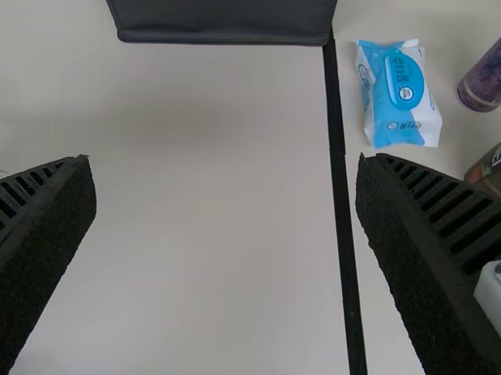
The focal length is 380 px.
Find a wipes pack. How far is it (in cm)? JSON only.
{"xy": [403, 114], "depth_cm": 44.0}
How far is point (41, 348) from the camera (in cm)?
38.1
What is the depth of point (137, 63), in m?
0.526
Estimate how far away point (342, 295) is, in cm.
40.6
